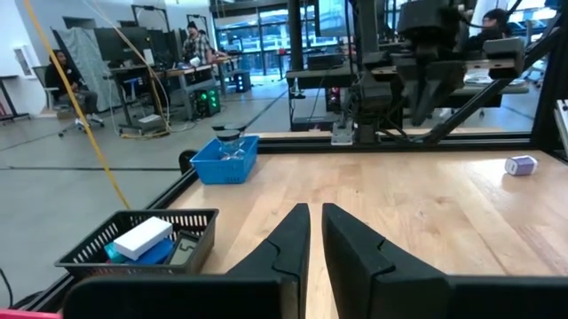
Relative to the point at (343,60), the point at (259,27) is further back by 3587 mm.
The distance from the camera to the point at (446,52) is 343 mm.
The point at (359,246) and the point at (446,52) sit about 358 mm from each other.
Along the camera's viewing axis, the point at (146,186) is 2452 mm out.
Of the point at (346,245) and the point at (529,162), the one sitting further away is the point at (529,162).
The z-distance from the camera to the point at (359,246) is 70 mm.
